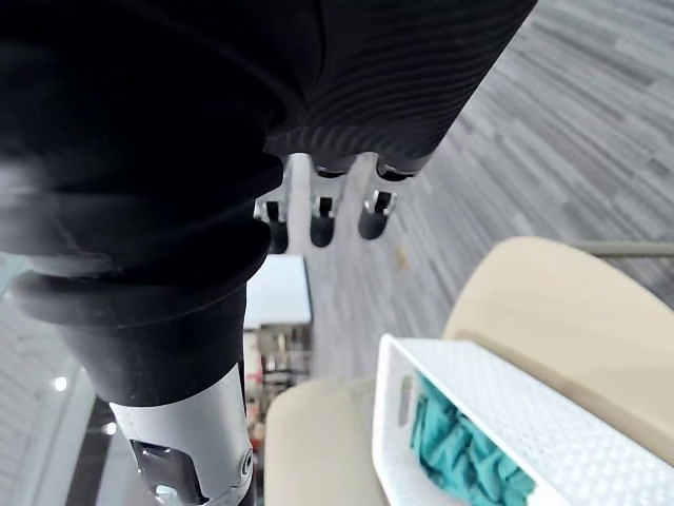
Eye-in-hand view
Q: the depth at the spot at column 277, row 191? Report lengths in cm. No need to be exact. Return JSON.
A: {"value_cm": 13}
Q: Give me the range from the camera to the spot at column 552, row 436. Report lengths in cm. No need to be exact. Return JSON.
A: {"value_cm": 31}
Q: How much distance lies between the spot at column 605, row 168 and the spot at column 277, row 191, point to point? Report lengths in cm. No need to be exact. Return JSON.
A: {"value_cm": 93}
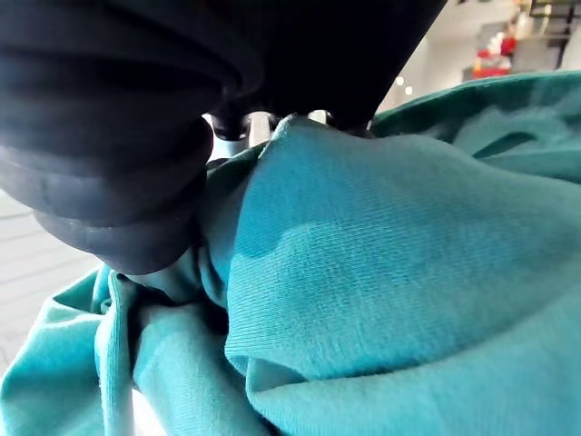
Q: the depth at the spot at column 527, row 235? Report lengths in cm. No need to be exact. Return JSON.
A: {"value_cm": 5}
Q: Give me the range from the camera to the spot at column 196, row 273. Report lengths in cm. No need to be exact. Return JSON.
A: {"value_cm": 8}
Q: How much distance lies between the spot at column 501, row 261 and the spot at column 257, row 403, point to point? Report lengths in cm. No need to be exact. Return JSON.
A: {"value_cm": 6}
